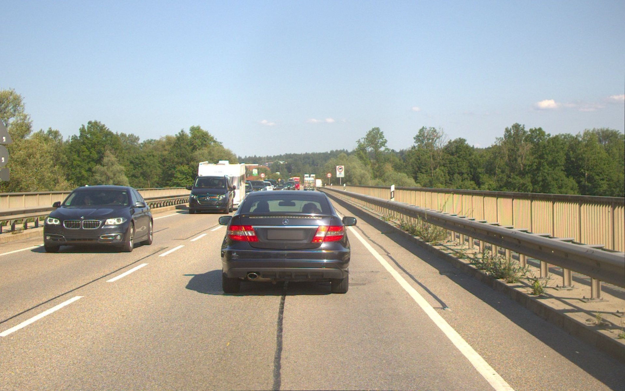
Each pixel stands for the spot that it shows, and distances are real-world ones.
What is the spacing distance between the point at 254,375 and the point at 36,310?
17.9 feet

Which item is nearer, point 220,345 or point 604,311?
point 220,345

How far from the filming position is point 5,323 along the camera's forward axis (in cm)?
1249

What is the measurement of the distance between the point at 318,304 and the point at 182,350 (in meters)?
4.10

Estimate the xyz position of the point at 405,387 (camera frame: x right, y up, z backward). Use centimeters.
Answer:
(73, -151, -862)

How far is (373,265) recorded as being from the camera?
68.6ft

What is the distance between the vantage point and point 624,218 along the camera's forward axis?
1535 cm

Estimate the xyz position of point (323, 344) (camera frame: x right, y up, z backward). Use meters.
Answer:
(0.13, -1.47, -10.82)

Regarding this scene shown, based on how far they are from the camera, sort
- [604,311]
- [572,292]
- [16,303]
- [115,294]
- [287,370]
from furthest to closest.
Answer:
[115,294]
[16,303]
[572,292]
[604,311]
[287,370]

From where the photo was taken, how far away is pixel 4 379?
8887 millimetres

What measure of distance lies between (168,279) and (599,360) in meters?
9.76

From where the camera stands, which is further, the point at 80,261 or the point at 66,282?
the point at 80,261

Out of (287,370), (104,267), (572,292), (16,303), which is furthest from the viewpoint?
(104,267)

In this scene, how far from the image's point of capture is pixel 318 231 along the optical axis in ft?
45.0

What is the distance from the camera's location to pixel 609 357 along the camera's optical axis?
31.4 feet

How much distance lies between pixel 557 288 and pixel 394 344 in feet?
14.7

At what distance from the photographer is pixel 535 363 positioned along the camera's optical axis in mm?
9573

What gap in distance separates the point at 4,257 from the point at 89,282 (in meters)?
6.74

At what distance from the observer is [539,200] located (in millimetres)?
20974

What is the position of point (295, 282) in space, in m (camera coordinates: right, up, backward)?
(-0.18, -1.09, -13.56)

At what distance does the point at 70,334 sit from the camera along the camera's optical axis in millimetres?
11535

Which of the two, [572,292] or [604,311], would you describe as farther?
[572,292]

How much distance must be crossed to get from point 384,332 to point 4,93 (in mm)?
38135
